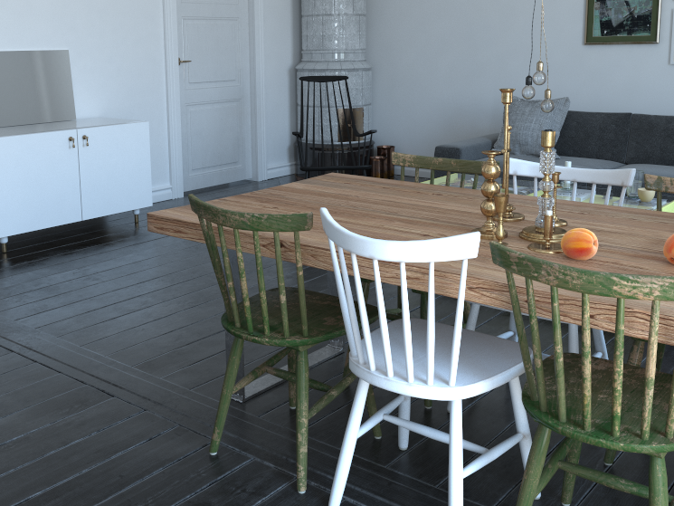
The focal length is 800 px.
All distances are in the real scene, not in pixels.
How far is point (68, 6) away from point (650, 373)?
4.98 m

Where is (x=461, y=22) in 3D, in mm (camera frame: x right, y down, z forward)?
(1099, -2025, 6911)

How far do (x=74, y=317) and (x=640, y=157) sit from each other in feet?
13.6

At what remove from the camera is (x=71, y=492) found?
2.34 metres

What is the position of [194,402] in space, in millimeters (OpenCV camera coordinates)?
(-510, 531, 2892)

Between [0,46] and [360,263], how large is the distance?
4033mm

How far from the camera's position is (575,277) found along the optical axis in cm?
165

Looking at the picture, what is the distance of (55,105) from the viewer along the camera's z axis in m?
5.47

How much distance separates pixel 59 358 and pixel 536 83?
2.87 m

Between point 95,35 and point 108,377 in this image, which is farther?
point 95,35

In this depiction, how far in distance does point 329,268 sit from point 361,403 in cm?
37

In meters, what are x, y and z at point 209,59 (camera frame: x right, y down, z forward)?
(-1.10, -1.66, 6.69)

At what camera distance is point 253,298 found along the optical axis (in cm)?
264

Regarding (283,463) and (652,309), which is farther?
(283,463)

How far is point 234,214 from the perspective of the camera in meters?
2.19

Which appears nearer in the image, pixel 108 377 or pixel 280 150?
pixel 108 377

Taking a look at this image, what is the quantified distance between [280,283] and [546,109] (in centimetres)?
273

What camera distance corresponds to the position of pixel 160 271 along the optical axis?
4.51 metres

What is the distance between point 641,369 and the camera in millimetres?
2095

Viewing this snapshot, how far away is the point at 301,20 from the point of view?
7.49m

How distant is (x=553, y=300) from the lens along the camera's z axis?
67.4 inches

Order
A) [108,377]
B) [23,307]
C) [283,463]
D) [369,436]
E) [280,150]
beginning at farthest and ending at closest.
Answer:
[280,150] > [23,307] > [108,377] > [369,436] > [283,463]

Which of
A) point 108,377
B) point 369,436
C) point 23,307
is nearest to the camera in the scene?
point 369,436
